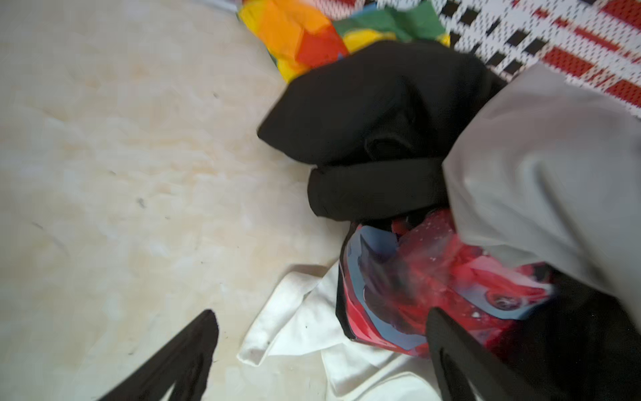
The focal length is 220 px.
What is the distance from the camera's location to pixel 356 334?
191 millimetres

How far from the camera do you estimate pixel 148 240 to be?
22.8 cm

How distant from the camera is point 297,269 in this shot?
0.246 metres

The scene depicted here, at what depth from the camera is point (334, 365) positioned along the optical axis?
0.214m

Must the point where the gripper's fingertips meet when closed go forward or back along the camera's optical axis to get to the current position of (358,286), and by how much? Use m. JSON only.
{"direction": "forward", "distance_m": 0.083}

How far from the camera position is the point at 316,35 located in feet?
1.028

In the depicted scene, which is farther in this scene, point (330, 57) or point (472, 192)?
point (330, 57)

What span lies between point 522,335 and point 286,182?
0.764ft

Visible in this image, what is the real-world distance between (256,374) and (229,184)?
0.182 metres

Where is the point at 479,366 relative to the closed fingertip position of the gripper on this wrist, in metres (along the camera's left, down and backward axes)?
(-0.045, -0.005, 0.031)

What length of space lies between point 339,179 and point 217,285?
0.161 metres

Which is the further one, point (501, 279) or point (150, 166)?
point (150, 166)

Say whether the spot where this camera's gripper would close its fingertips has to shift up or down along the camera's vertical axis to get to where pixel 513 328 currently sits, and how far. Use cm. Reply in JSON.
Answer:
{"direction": "down", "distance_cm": 2.8}

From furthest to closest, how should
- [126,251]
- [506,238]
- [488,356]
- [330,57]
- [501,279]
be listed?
[330,57], [126,251], [501,279], [506,238], [488,356]

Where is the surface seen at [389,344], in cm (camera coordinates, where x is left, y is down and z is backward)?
(-5.2, 11.1, -17.9)

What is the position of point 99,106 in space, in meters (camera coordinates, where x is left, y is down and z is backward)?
(0.259, -0.096, -0.257)

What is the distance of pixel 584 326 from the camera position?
0.118m

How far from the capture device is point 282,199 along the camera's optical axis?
10.39 inches

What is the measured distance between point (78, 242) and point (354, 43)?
395 millimetres

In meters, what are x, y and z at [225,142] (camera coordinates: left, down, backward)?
(0.119, -0.060, -0.271)

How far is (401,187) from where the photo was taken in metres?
0.158

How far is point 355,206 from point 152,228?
8.28 inches

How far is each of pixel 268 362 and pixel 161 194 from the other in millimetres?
196

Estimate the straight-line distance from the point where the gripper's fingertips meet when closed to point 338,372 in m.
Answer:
0.159

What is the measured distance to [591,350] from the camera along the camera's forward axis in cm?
11.4

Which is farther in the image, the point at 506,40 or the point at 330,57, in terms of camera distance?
the point at 506,40

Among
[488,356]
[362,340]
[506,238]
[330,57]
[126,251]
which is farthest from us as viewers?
[330,57]
